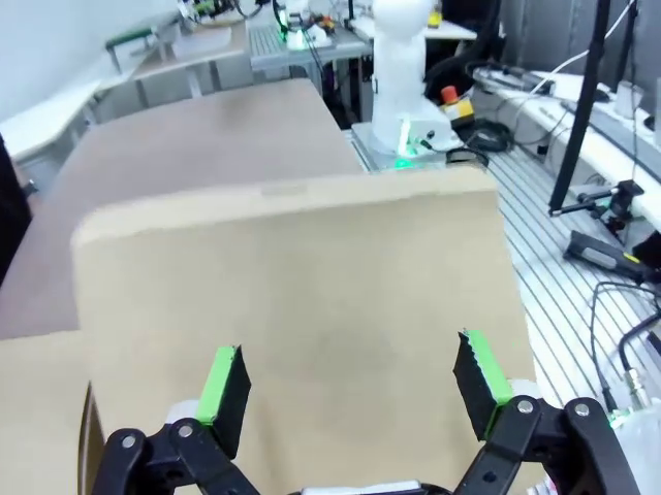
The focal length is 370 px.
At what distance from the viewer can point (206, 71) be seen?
2253 millimetres

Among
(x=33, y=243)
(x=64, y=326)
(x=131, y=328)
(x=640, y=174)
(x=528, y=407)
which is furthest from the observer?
(x=640, y=174)

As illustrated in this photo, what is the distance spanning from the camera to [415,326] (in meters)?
0.186

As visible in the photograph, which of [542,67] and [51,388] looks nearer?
[51,388]

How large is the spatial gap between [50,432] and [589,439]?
30.1cm

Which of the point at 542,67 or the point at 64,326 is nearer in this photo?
the point at 64,326

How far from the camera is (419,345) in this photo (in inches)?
7.34

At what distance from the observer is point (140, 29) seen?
138.4 centimetres

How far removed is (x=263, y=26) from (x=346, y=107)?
2.926ft

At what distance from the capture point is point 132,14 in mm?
2323

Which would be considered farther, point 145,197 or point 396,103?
point 396,103

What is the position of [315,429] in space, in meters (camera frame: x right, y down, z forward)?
(-0.008, 0.094, 0.184)

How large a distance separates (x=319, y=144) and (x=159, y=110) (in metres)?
0.463

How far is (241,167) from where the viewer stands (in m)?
0.574

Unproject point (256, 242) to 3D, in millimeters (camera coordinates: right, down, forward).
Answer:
(-36, -5, 182)

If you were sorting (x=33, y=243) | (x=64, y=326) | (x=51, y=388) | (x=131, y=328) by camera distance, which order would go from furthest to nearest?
(x=33, y=243), (x=64, y=326), (x=51, y=388), (x=131, y=328)

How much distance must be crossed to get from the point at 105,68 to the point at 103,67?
58 millimetres

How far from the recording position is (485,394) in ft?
0.336

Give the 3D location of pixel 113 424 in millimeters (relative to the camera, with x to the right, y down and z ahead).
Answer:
(-129, 102, 180)

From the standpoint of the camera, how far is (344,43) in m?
1.658

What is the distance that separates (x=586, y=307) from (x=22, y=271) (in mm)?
889

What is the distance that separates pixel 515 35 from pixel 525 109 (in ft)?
9.312

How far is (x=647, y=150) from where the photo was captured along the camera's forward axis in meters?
0.625
